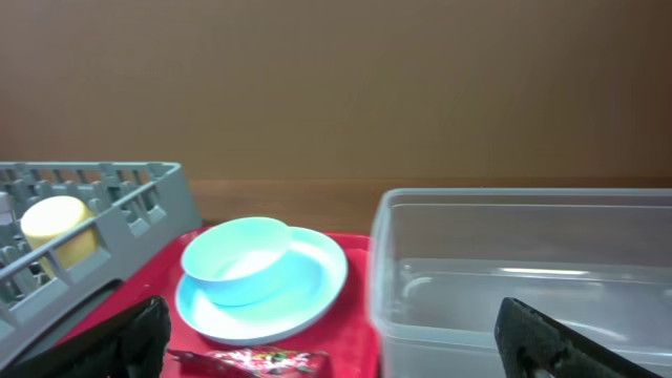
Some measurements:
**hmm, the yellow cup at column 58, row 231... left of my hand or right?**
left

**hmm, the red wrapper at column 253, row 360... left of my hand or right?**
left

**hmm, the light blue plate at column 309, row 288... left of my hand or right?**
left

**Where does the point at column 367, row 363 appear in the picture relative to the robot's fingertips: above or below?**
Below

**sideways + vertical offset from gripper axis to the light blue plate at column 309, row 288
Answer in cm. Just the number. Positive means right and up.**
[-2.7, -17.5]

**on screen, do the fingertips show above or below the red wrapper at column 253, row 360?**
Above

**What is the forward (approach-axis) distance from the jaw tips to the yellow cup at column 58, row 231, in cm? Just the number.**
24.7

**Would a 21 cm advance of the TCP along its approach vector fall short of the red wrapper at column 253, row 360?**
No

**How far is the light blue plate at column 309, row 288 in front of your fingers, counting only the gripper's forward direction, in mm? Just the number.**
212

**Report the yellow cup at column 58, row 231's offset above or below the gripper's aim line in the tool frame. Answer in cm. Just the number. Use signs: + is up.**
-12.9

